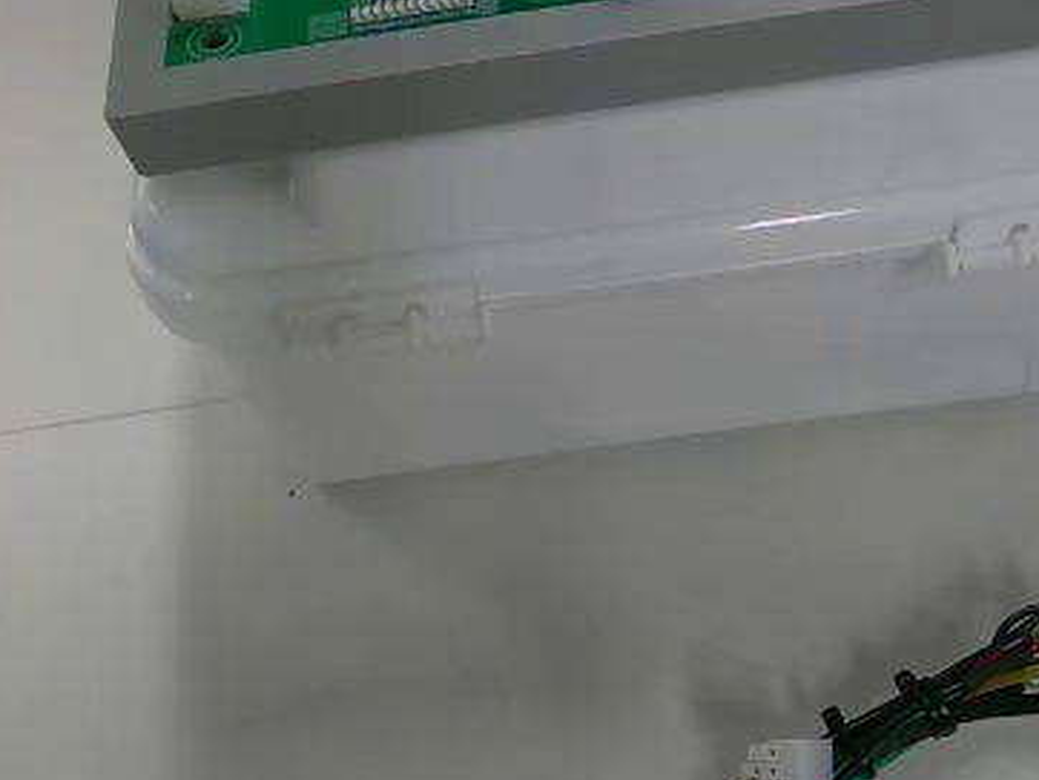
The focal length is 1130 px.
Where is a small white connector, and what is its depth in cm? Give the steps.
Pixel: (770, 769)
Edges: (741, 775), (830, 770)
Span in the image = √((830 - 741)² + (775 - 770)²) = 89 px
Physical span ≈ 2.1 cm
Distance = focal length · physical span / span in the image = 1130 · 2.1 / 89 = 26.7 cm
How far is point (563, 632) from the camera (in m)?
0.31
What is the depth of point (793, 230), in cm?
23.5
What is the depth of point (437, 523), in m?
0.33
